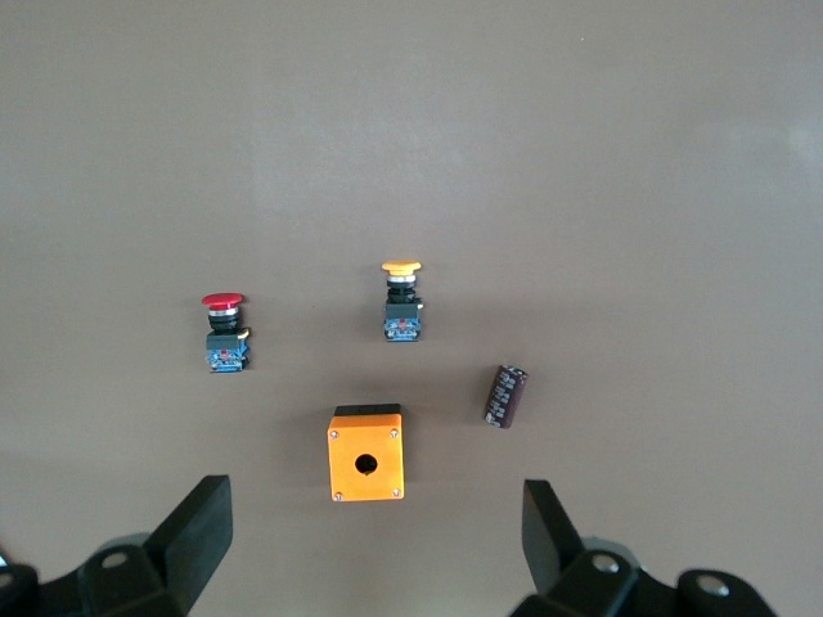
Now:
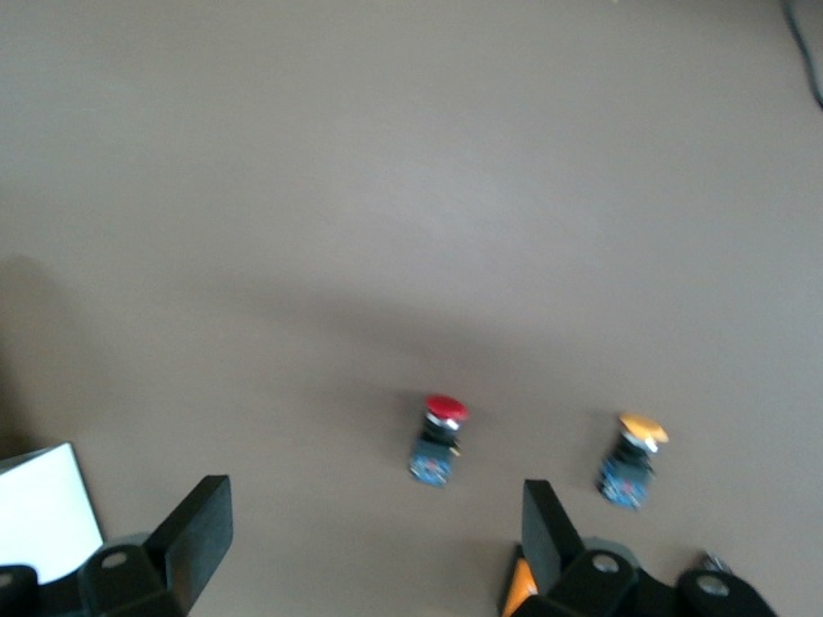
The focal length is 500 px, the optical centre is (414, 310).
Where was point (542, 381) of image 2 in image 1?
[305, 252]
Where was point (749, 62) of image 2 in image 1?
out of view
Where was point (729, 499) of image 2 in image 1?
[509, 311]
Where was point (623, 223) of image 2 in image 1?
[326, 85]
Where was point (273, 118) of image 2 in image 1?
out of view
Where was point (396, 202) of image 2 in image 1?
[118, 126]
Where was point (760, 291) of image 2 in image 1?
[471, 112]
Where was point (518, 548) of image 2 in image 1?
[340, 410]
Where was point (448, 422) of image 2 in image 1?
[223, 311]
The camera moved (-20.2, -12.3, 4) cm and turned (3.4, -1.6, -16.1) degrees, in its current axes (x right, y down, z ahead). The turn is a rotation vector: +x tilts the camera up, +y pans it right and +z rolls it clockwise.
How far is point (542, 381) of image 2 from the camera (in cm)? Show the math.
In image 1: (305, 252)
Lens distortion: small
With the camera's turn undone = (305, 252) rotated by (-3.4, 1.6, 16.1) degrees = (336, 256)
Disparity in x = 336 − 542 = -206 px
Pixels from centre = 336 − 414 = -78 px
Depth = (focal length × move right − pixels from centre × move ahead) / disparity = (500 × (-20.2) − (-78) × 4) / (-206) = (-10100 − (-312)) / (-206) = -9788 / (-206) = 47.5 cm
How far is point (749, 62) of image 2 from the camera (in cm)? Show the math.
In image 1: out of view, so can't triangulate
Depth ≈ 43.1 cm
